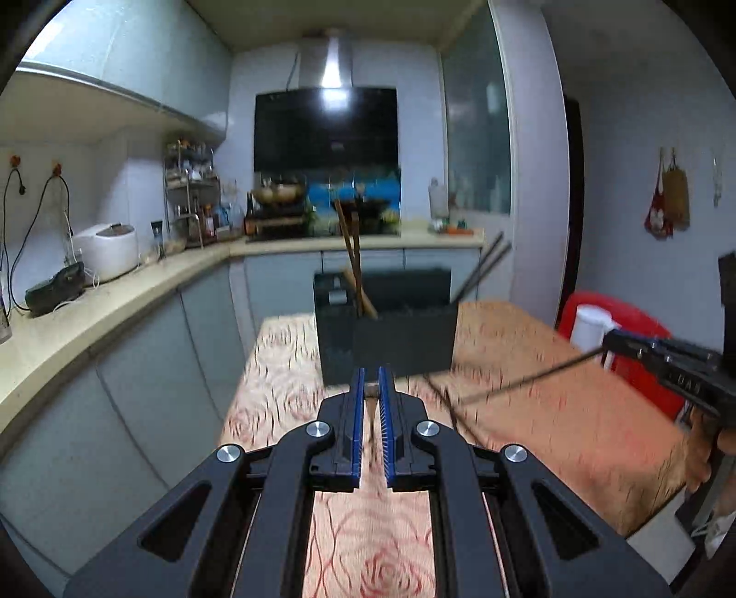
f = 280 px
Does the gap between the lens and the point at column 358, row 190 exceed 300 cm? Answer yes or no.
no

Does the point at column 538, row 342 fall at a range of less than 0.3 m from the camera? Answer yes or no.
no

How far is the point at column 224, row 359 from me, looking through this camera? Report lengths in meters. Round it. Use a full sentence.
Measured from the camera, the point at column 224, row 359 is 1.09 m away.

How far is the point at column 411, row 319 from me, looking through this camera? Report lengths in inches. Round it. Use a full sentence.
The depth of the point at column 411, row 319 is 16 in.

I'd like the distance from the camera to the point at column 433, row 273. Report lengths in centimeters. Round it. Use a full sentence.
The z-distance from the camera to the point at column 433, row 273 is 43 cm.

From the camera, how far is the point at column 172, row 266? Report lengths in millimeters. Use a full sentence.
Relative to the camera, the point at column 172, row 266 sits at a depth of 858 mm.

